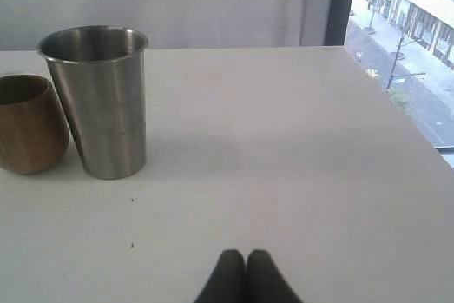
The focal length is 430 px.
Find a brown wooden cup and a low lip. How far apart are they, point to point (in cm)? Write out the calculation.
Brown wooden cup: pixel (23, 130), depth ≈ 38.0 cm
Low lip: pixel (48, 56), depth ≈ 33.2 cm
Difference in the image plane ≈ 6.7 cm
Depth difference = 38.0 - 33.2 = 4.8 cm
Total distance = sqrt(difference in the image plane^2 + depth difference^2) = sqrt(6.7^2 + 4.8^2) = 8.2 cm
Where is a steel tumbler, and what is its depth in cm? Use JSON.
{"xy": [81, 69], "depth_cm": 32.8}
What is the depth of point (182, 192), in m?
0.408
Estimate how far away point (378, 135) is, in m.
0.521
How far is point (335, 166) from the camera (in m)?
0.458
